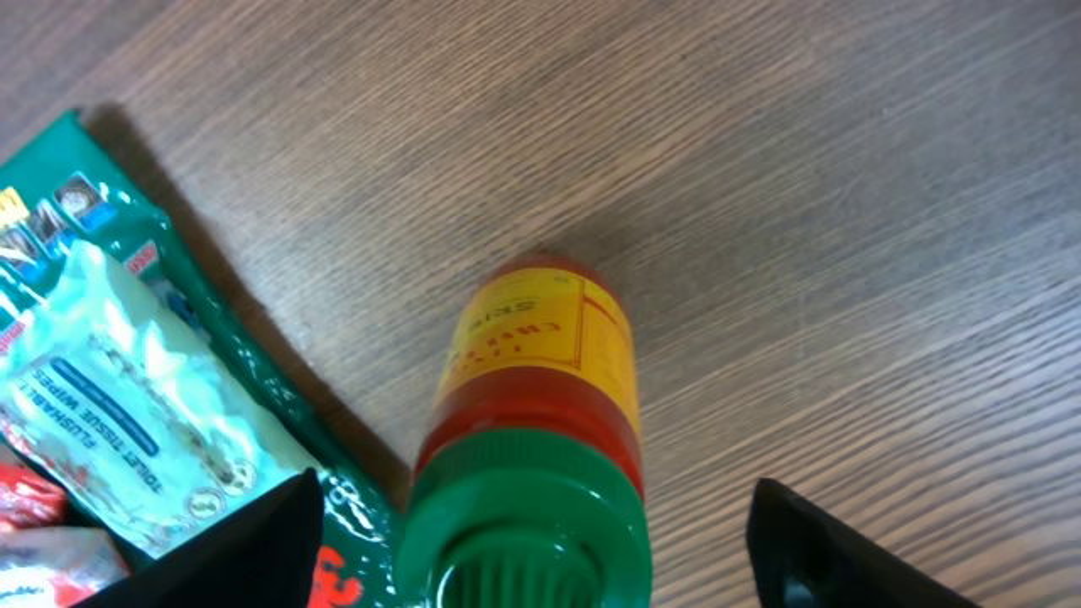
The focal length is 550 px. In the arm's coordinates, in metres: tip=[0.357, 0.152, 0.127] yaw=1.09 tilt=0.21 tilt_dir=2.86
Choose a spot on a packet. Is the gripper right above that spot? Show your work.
Packet: at (73, 201)
Going straight down, the gripper lands at: (534, 503)
Gap right in the picture ≈ -0.186 m
Gap up in the picture ≈ 0.046 m
Picture right, in the arm's axes = (cos(yaw), sin(yaw)) = (cos(1.09), sin(1.09)) = (0.462, 0.887)
Picture up, in the arm's axes = (-sin(yaw), cos(yaw)) = (-0.887, 0.462)
Move = gap right × picture right + gap up × picture up = -0.186 × (0.462, 0.887) + 0.046 × (-0.887, 0.462) = (-0.127, -0.144) m
Goal = tip + move = (0.357, 0.152) + (-0.127, -0.144) = (0.230, 0.008) m
Length of the move = √((-0.127)² + (-0.144)²) = 0.192 m
Lined up (within 0.02 m)? 0.192 ≥ 0.02, so no
